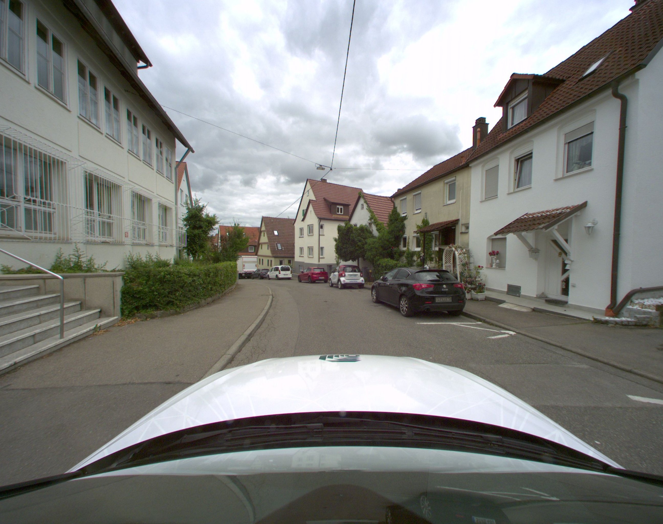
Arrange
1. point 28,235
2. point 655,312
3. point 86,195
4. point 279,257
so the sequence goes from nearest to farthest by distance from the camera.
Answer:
1. point 28,235
2. point 655,312
3. point 86,195
4. point 279,257

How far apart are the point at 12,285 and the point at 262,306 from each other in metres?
5.30

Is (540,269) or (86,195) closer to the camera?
(86,195)

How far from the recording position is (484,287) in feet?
35.5

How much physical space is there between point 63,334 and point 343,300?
25.7 feet

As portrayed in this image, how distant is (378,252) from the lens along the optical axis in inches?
703

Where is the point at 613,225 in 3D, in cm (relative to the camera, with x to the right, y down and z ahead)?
(695, -86, 622)

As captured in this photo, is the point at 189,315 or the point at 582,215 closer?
the point at 189,315

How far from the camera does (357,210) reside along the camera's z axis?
82.3 feet

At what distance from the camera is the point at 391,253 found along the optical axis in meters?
18.2

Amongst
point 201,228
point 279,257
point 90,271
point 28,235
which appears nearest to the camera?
point 28,235

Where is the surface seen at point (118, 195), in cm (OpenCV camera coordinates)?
(-772, -227, 879)

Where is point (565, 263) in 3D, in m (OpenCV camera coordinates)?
(7.01, 0.09, 7.58)

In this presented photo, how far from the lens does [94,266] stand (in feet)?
24.2

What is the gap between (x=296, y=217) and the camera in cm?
3796

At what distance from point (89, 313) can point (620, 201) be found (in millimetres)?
12246

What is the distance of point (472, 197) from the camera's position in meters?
11.6

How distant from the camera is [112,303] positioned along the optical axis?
211 inches

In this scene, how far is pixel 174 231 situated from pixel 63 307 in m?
7.97

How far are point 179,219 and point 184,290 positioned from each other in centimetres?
817

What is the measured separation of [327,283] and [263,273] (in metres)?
16.9

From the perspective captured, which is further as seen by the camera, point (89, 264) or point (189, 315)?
point (89, 264)

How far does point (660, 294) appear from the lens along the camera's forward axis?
20.3 feet
